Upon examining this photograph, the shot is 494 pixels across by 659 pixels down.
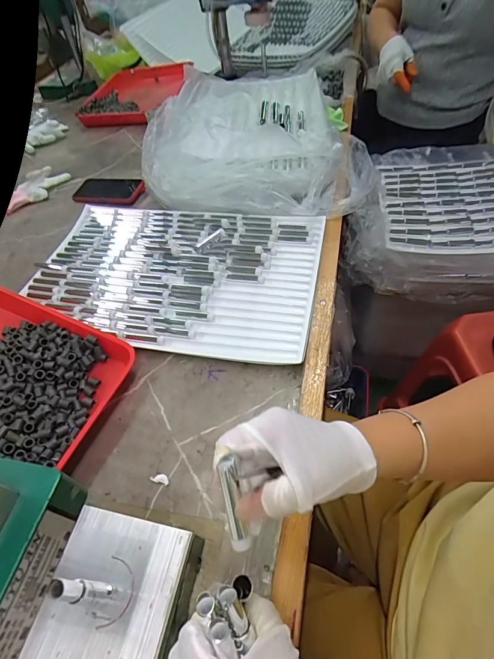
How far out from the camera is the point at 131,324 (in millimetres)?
545

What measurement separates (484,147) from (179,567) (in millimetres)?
1056

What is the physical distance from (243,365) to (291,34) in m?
1.289

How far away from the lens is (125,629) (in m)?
0.299

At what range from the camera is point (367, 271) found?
79.8cm

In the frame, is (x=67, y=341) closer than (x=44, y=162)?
Yes

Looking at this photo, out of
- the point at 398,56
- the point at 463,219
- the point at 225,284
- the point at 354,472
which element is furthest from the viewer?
the point at 398,56

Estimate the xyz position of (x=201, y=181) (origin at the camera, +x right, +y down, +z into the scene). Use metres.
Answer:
(-0.090, -0.290, 0.701)

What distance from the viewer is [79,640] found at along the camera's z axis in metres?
0.298

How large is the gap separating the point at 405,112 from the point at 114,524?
1.100 meters

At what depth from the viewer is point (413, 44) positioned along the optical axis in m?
0.822

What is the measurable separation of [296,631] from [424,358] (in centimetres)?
67.4

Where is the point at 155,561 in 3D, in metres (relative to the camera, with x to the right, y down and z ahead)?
(-0.083, 0.211, 0.326)

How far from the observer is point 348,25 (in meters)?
1.288

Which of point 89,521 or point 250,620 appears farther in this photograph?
point 89,521

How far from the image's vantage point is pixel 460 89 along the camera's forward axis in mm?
891

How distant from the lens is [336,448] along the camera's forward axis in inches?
10.30

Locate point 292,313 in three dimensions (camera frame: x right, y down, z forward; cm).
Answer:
(6.8, -2.3, 52.8)

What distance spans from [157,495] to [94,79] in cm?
140.4

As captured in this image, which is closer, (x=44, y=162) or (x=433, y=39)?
(x=433, y=39)

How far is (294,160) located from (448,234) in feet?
1.148

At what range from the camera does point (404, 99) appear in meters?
0.906

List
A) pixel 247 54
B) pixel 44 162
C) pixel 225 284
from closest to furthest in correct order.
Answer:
1. pixel 225 284
2. pixel 44 162
3. pixel 247 54
